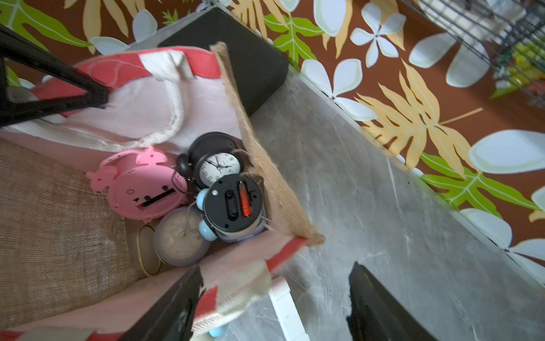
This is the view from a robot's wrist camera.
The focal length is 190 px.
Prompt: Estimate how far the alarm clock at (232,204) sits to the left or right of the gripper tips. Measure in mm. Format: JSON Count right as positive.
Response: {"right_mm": -58}

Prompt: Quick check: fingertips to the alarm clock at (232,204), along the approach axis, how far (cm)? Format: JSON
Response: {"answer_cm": 16.6}

